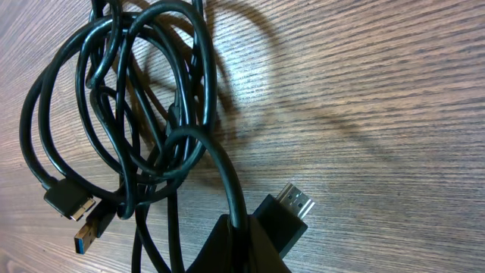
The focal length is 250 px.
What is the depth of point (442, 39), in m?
0.091
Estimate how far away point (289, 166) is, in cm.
13.7
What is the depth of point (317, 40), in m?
0.112
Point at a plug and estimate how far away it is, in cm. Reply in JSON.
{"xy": [66, 196], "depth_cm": 14.4}
